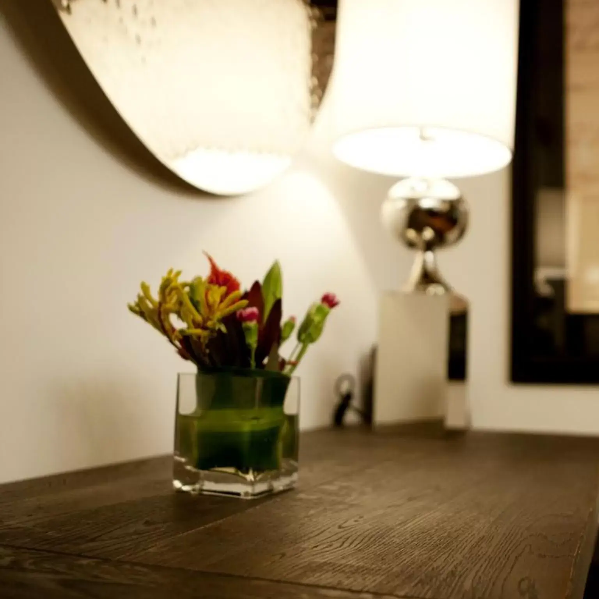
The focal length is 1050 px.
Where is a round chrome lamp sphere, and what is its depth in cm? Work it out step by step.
Position in the image: (426, 225)
Opposite edges: (423, 179), (429, 292)
Apparent span = √((429 - 423)² + (292 - 179)²) = 113 px
True span ≈ 17.1 cm
Distance = focal length × true span / apparent span = 1050 × 17.1 / 113 = 158.9 cm
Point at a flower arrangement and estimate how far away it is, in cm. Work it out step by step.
Position in the image: (231, 321)
Opposite edges: (128, 305), (319, 335)
Apparent span = √((319 - 128)² + (335 - 305)²) = 193 px
True span ≈ 16.8 cm
Distance = focal length × true span / apparent span = 1050 × 16.8 / 193 = 91.4 cm
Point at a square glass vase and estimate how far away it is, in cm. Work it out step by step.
Position in the image: (236, 433)
Opposite edges: (181, 490), (290, 376)
Apparent span = √((290 - 181)² + (490 - 376)²) = 158 px
True span ≈ 13.3 cm
Distance = focal length × true span / apparent span = 1050 × 13.3 / 158 = 88.4 cm
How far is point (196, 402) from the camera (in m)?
0.894
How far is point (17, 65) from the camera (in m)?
0.924
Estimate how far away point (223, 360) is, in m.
0.910
